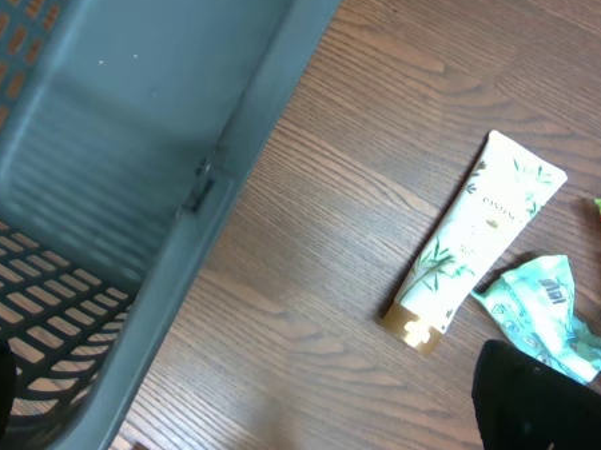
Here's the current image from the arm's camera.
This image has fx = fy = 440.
tcp to the tube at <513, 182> along the approach axis, how far
Tell me briefly.
Looks like 292 mm.
Are the gripper fingertips closer than 900 mm to the basket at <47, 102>? Yes or no?
yes
how far do I still have to push forward to be even with the packet at <528, 301>
Tell me briefly.
About 233 mm along the axis.
